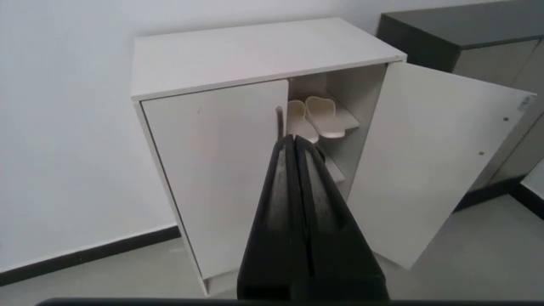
What's the z-distance of the cabinet seen at (204, 187) from the camera? Report lengths in inches. A rough figure will do.

21

Figure out whether the spot at pixel (346, 100) or the spot at pixel (124, 78) is nearer the camera.

spot at pixel (124, 78)

Which is at a greater distance from the camera, the spot at pixel (484, 100) or the spot at pixel (462, 264)?

spot at pixel (462, 264)

Let me know the depth of the spot at pixel (257, 127). Report lengths in inches. A rough figure will do.

19

How far back from the lens is the spot at pixel (488, 27)? Report lengths in inches. A rough figure will do.

25

